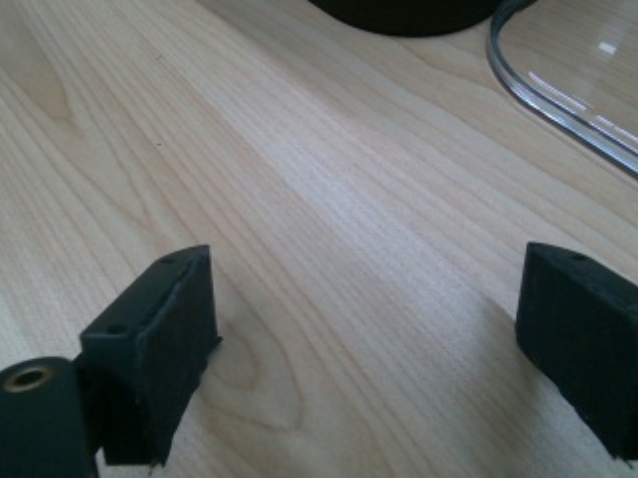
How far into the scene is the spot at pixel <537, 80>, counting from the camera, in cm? 14.4 centimetres.
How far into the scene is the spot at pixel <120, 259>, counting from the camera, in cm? 11.6 centimetres.
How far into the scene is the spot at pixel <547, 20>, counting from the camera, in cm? 16.0 centimetres.
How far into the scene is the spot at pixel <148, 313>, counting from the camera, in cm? 6.5 centimetres.
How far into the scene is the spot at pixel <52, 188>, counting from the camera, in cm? 12.8 centimetres.
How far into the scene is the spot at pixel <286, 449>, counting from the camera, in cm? 9.2 centimetres.
